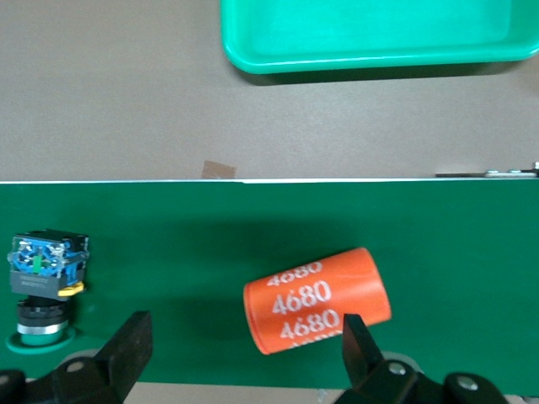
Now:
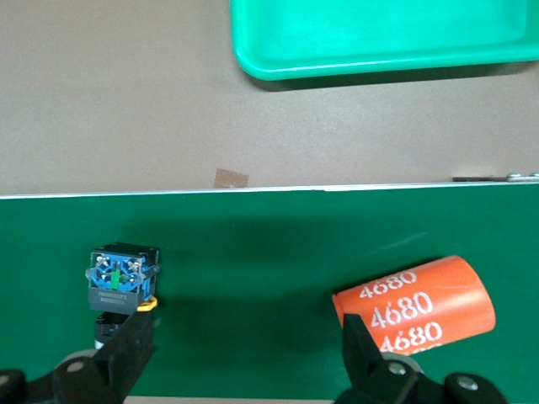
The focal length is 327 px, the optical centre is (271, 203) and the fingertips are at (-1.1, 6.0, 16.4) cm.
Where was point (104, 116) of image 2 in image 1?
[95, 106]
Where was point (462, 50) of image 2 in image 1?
[446, 49]
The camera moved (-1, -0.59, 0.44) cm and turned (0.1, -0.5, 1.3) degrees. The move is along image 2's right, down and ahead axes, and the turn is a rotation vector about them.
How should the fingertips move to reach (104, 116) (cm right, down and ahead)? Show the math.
Match in image 1: (95, 106)
Lens distortion: small
Without the rotation = (95, 106) rotated by (-0.1, 0.5, -1.3) degrees = (97, 111)
Shift in x = 97 − 104 = -7 px, too small to triangulate
Estimated depth ≈ 29.3 cm
Right of the camera ≈ -15.1 cm
Down from the camera ≈ -7.9 cm
Offset = (right, down, depth) − fingertips = (-15.1, -7.9, 29.3) − (-1.1, 6.0, 16.4) = (-14.0, -13.9, 12.9) cm
Between the fingers? no
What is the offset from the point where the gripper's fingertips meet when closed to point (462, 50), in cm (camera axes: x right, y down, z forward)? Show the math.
Match in image 1: (446, 49)
Lens distortion: small
Without the rotation = (446, 49) rotated by (-0.1, 0.5, -1.3) degrees = (446, 45)
Shift in x = 446 − 462 = -16 px
Pixels from centre = 446 − 271 = 175 px
Depth = (focal length × move right − pixels from centre × move ahead) ÷ shift = (327 × (-1) − 175 × 0.44) ÷ (-16) = (-327 − 77) ÷ (-16) = -404 ÷ (-16) = 25.2 cm
Right of the camera ≈ 14.9 cm
Down from the camera ≈ -11.9 cm
Offset = (right, down, depth) − fingertips = (14.9, -11.9, 25.2) − (-1.1, 6.0, 16.4) = (16.0, -17.9, 8.8) cm
Between the fingers? no
